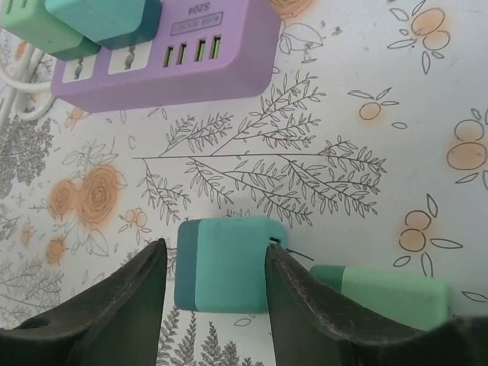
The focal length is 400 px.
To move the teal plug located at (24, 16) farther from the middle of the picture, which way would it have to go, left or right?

left

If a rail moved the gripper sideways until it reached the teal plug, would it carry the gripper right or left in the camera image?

left

